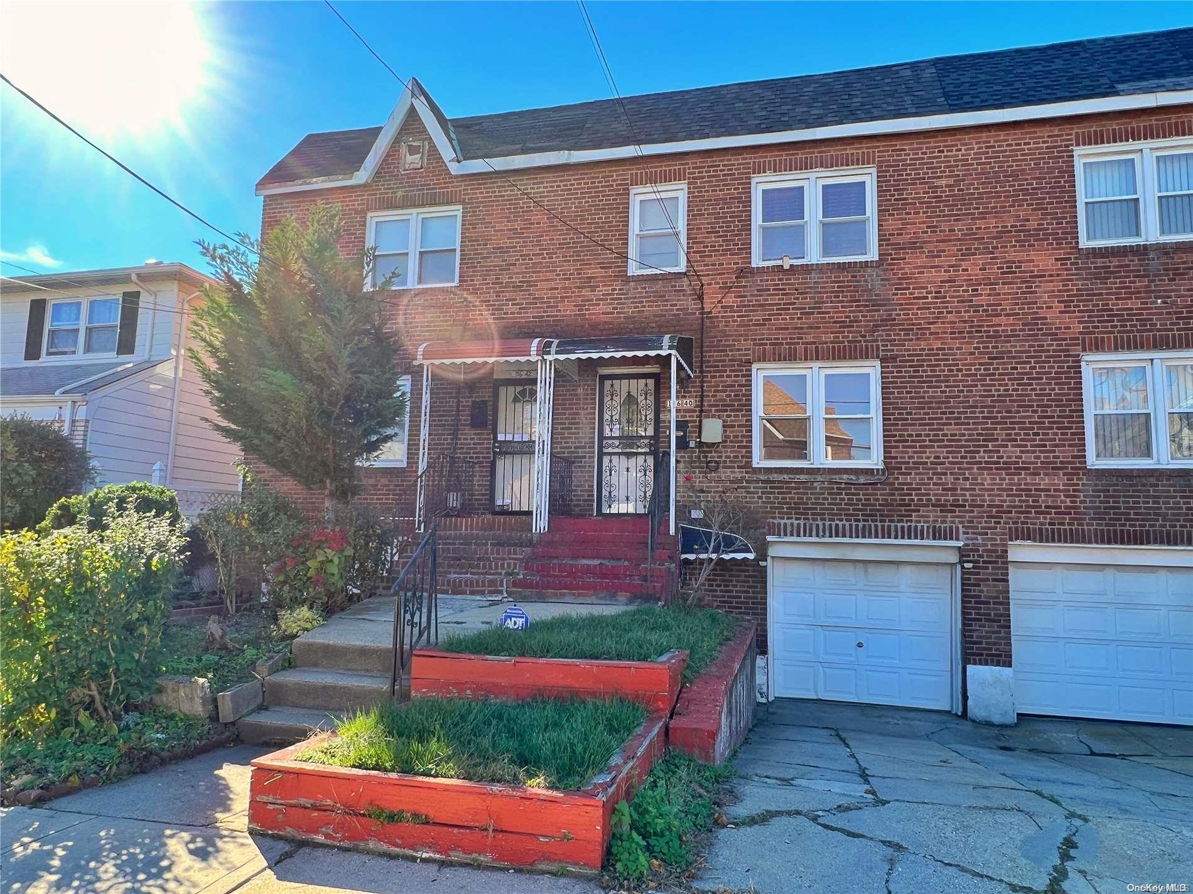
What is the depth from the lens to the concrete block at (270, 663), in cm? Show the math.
Opposite edges: (253, 672), (291, 650)
True size across the view ≈ 38.7 cm
Size in the image = √((291 − 253)² + (672 − 650)²) = 44 px
Focal length ≈ 740 px
Distance from the camera = focal length × true size / size in the image = 740 × 38.7 / 44 = 650.9 cm
